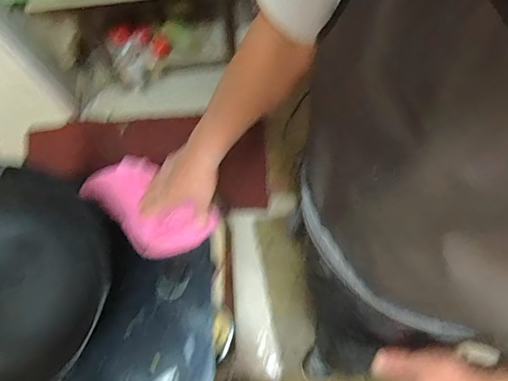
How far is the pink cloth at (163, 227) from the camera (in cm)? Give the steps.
Endpoints: (109, 166), (194, 249)
True span ~ 20.7 cm
Span in pixels = sqrt((194 - 109)**2 + (249 - 166)**2) = 119 px
Focal length ~ 410 px
Depth = focal length * true span / span in pixels = 410 * 20.7 / 119 = 71.3 cm
